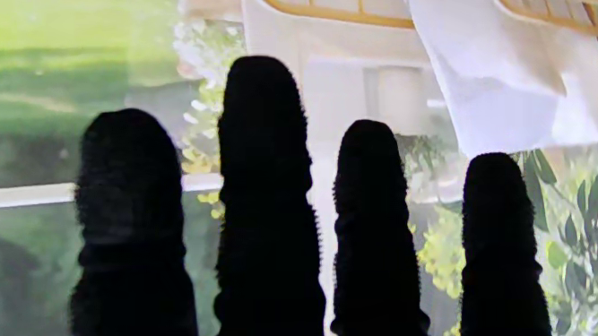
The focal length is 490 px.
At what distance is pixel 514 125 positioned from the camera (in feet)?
1.72

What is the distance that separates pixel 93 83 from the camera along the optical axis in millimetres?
372

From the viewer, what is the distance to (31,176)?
0.35 meters

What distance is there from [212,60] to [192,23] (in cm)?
3.4

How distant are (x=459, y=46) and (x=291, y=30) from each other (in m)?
0.19

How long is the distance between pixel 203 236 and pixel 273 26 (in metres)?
0.19

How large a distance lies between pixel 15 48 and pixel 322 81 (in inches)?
9.19

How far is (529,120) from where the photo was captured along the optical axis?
53.4 cm

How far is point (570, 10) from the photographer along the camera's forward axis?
576 mm

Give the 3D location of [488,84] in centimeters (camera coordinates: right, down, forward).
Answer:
(20.5, -9.1, 51.2)

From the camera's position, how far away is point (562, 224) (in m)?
0.57

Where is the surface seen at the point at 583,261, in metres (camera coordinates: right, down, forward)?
(0.359, 0.118, 0.589)

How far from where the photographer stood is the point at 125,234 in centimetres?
8.3

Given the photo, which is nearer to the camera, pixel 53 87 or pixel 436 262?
pixel 53 87

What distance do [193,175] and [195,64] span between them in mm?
89

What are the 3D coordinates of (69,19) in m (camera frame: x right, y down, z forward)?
(-0.168, -0.110, 0.375)

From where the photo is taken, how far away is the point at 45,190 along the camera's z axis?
0.35 metres

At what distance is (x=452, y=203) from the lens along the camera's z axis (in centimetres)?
49.0

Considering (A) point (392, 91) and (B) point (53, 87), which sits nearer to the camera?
(B) point (53, 87)

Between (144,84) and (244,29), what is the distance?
96 millimetres

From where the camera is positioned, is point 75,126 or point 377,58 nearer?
point 75,126
